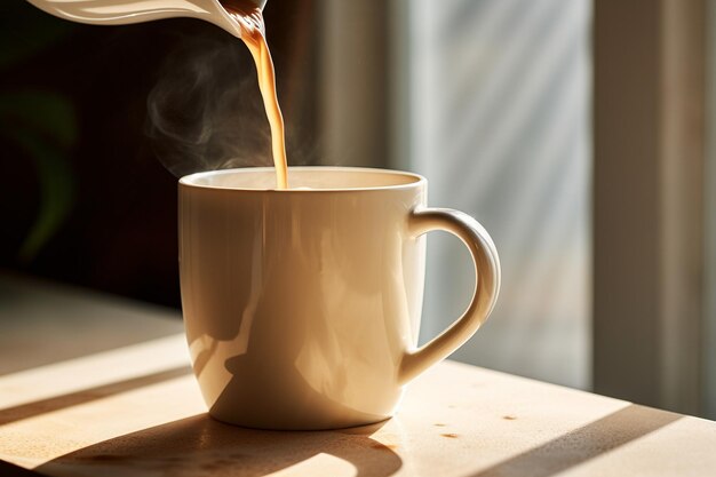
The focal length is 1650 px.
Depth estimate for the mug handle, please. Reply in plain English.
55.7 cm, roughly.

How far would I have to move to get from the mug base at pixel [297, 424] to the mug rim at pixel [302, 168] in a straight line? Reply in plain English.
~10.0 cm

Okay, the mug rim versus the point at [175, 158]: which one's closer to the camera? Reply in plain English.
The closer one is the mug rim.

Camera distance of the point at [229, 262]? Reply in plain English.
That's 55.7 cm.

